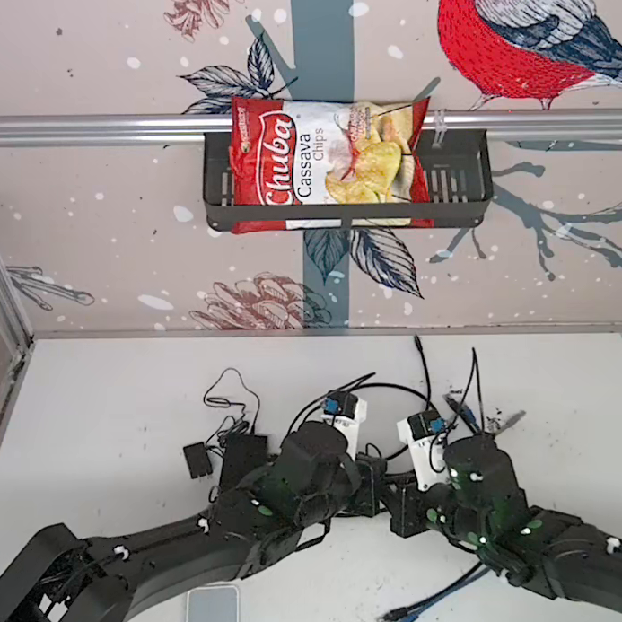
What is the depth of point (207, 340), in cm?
129.4
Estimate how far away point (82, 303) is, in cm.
124.6
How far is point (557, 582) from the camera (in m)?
0.62
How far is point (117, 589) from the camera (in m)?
0.47
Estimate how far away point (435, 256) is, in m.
1.19
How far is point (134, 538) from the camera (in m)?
0.54
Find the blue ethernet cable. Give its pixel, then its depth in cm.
(405, 621), 87.8 cm
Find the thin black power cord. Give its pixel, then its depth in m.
(232, 367), 1.143 m
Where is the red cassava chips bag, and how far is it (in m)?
(364, 152), 0.901 m
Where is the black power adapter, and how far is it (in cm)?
(197, 454), 105.7 cm
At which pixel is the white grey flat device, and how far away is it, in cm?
(213, 616), 87.2 cm
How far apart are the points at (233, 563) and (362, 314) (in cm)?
75.4
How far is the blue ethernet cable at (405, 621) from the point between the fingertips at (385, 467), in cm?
21.1
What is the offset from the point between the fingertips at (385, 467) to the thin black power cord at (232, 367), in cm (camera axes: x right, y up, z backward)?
-23.2, 14.1, -27.6
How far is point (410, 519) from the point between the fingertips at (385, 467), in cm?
10.4
